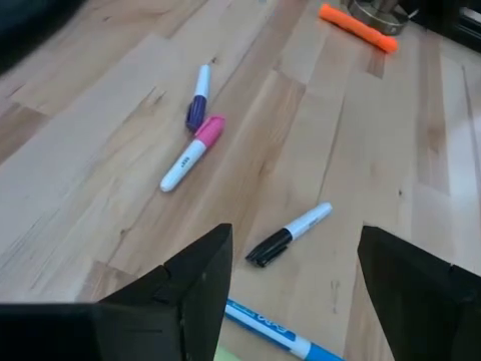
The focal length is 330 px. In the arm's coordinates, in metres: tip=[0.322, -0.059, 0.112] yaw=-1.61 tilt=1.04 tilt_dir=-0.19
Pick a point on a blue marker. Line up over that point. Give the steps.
Blue marker: pixel (254, 321)
Where the gripper would land: (236, 332)
Offset right in the image ≈ 0.010 m
Offset up in the image ≈ 0.005 m
Image right, in the arm's axes = (cos(yaw), sin(yaw)) = (cos(-1.61), sin(-1.61)) = (-0.039, -0.999)
Image up, in the arm's axes = (-sin(yaw), cos(yaw)) = (0.999, -0.039)
Move = offset right * image right + offset up * image up = 0.010 * (-0.039, -0.999) + 0.005 * (0.999, -0.039) = (0.005, -0.010) m
Target = tip + move = (0.322, -0.059) + (0.005, -0.010) = (0.327, -0.069) m
Length of the move = sqrt(0.005^2 + (-0.010)^2) = 0.011 m
Lined up before moving (within 0.02 m)? 0.011 < 0.02, so yes
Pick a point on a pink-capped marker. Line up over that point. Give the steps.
Pink-capped marker: pixel (209, 131)
Where the gripper would land: (236, 332)
Offset right in the image ≈ -0.036 m
Offset up in the image ≈ 0.151 m
Image right, in the arm's axes = (cos(yaw), sin(yaw)) = (cos(-1.61), sin(-1.61)) = (-0.039, -0.999)
Image up, in the arm's axes = (-sin(yaw), cos(yaw)) = (0.999, -0.039)
Move = offset right * image right + offset up * image up = -0.036 * (-0.039, -0.999) + 0.151 * (0.999, -0.039) = (0.152, 0.030) m
Target = tip + move = (0.322, -0.059) + (0.152, 0.030) = (0.474, -0.029) m
Length of the move = sqrt(0.152^2 + 0.030^2) = 0.155 m
Lined up before moving (within 0.02 m)? 0.155 >= 0.02, so no
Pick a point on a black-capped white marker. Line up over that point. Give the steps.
Black-capped white marker: pixel (272, 247)
Where the gripper would land: (236, 332)
Offset right in the image ≈ 0.020 m
Offset up in the image ≈ 0.056 m
Image right, in the arm's axes = (cos(yaw), sin(yaw)) = (cos(-1.61), sin(-1.61)) = (-0.039, -0.999)
Image up, in the arm's axes = (-sin(yaw), cos(yaw)) = (0.999, -0.039)
Move = offset right * image right + offset up * image up = 0.020 * (-0.039, -0.999) + 0.056 * (0.999, -0.039) = (0.055, -0.022) m
Target = tip + move = (0.322, -0.059) + (0.055, -0.022) = (0.377, -0.081) m
Length of the move = sqrt(0.055^2 + (-0.022)^2) = 0.059 m
Lined up before moving (within 0.02 m)? 0.059 >= 0.02, so no
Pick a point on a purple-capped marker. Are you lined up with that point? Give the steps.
Purple-capped marker: pixel (198, 105)
Where the gripper would land: (236, 332)
Offset right in the image ≈ -0.049 m
Offset up in the image ≈ 0.179 m
Image right, in the arm's axes = (cos(yaw), sin(yaw)) = (cos(-1.61), sin(-1.61)) = (-0.039, -0.999)
Image up, in the arm's axes = (-sin(yaw), cos(yaw)) = (0.999, -0.039)
Move = offset right * image right + offset up * image up = -0.049 * (-0.039, -0.999) + 0.179 * (0.999, -0.039) = (0.181, 0.042) m
Target = tip + move = (0.322, -0.059) + (0.181, 0.042) = (0.503, -0.017) m
Length of the move = sqrt(0.181^2 + 0.042^2) = 0.186 m
Lined up (within 0.02 m)? 0.186 >= 0.02, so no
